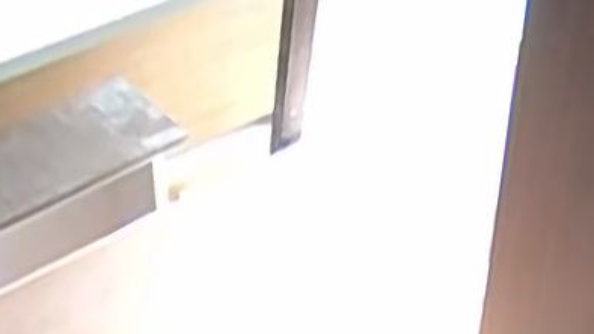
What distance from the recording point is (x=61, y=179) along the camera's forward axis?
62.68 inches

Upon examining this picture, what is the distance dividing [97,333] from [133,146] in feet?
0.992

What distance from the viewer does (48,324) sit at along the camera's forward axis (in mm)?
1603

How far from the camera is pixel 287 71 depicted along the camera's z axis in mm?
1667

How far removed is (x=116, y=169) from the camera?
62.74 inches

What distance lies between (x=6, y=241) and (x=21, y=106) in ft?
0.650

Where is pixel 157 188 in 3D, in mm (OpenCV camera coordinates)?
(-217, 34, 1722)

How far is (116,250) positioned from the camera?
163.0 cm

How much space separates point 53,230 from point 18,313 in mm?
140

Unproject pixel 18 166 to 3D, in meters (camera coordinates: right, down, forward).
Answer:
(-0.402, -0.001, 1.590)

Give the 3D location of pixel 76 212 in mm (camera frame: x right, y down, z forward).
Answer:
(-328, 68, 1637)

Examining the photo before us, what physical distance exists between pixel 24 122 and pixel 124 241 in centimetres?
22.8

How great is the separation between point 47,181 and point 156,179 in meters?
0.177

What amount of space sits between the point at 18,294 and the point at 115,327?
0.740ft

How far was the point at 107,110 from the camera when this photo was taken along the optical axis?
5.425 feet

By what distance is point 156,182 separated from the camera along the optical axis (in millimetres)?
1702

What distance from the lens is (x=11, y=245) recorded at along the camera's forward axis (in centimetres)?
161.0

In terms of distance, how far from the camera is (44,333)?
1605mm
